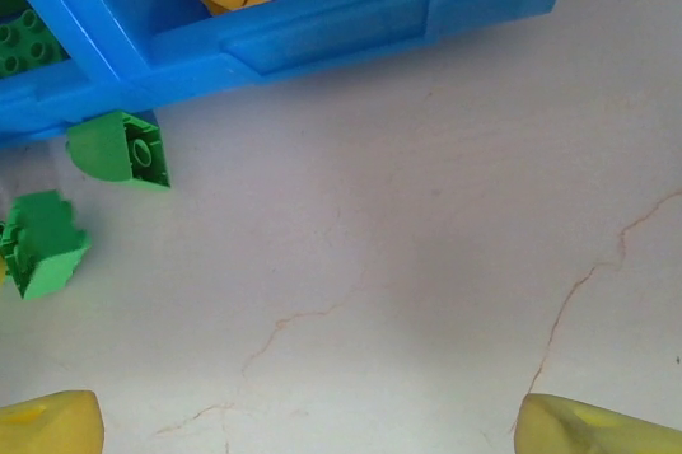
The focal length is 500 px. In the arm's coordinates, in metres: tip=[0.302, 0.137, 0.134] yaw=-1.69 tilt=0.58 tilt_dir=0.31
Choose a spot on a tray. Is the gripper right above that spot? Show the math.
Tray: pixel (344, 23)
Spot straight below the gripper: (384, 335)
Gap right in the image ~ -0.007 m
Gap up in the image ~ 0.111 m
Image right, in the arm's axes = (cos(yaw), sin(yaw)) = (cos(-1.69), sin(-1.69)) = (-0.119, -0.993)
Image up, in the arm's axes = (-sin(yaw), cos(yaw)) = (0.993, -0.119)
Move = gap right * image right + gap up * image up = -0.007 * (-0.119, -0.993) + 0.111 * (0.993, -0.119) = (0.111, -0.006) m
Target = tip + move = (0.302, 0.137) + (0.111, -0.006) = (0.413, 0.131) m
Length of the move = sqrt(0.111**2 + (-0.006)**2) = 0.111 m
Lined up (within 0.02 m)? 0.111 >= 0.02, so no
